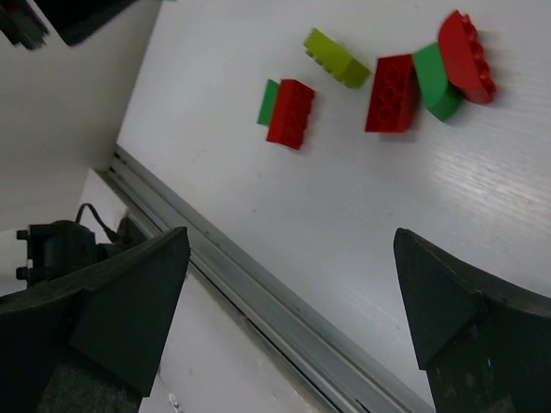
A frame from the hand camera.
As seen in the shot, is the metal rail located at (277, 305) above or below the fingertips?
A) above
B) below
B
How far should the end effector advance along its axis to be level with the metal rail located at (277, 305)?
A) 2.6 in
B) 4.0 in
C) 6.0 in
A
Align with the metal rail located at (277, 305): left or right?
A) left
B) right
A
